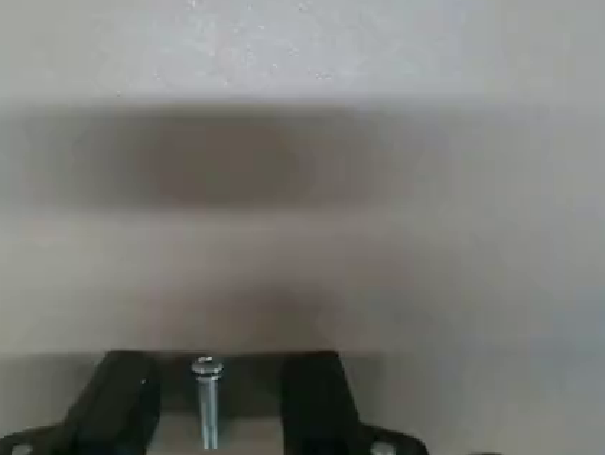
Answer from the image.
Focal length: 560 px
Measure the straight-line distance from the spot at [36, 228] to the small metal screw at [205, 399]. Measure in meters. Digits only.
0.068
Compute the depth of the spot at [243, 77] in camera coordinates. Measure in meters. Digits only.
0.147
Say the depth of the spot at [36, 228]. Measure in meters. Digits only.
0.150
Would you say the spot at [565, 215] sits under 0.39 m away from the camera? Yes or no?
yes
